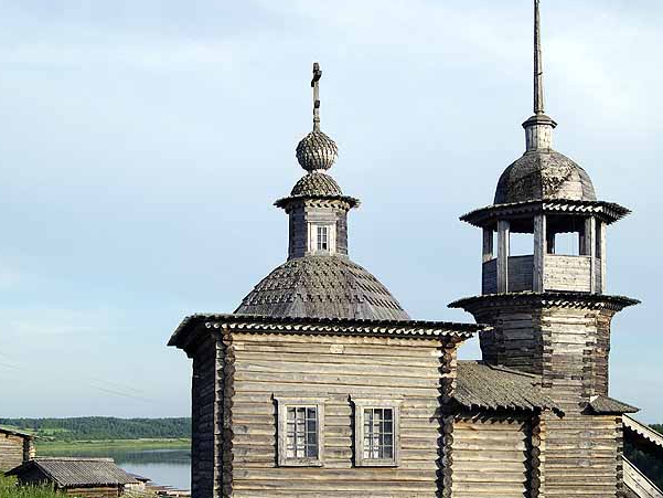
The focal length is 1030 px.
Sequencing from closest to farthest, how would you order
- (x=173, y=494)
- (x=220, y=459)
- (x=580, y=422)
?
1. (x=220, y=459)
2. (x=580, y=422)
3. (x=173, y=494)

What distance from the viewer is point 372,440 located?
2240cm

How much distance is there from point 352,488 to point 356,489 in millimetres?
101

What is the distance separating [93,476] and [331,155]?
20.4m

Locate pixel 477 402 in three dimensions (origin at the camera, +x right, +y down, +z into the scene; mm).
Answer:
(3237, 3409, 22662)

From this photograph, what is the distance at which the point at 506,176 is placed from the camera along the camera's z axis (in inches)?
1108

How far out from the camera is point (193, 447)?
25867mm

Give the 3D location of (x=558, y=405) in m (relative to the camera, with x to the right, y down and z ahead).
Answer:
(5.68, 3.92, 25.45)

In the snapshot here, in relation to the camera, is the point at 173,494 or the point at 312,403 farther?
the point at 173,494

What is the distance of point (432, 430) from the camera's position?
22.7 metres

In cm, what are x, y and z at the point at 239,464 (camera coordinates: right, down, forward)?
(-194, 456, 2165)

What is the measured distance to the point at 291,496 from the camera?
21.8 meters

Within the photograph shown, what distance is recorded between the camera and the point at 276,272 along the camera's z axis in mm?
26069

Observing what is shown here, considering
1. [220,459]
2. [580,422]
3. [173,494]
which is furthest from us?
[173,494]

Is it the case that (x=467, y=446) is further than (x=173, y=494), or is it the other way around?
(x=173, y=494)

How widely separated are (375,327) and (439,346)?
1719 millimetres

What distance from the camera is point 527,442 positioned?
2392cm

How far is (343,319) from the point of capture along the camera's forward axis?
867 inches

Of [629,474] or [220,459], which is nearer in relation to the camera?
[220,459]

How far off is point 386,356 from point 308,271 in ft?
13.0

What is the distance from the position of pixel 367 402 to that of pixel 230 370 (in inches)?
123

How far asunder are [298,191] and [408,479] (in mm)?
8910

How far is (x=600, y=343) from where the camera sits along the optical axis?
26698 mm
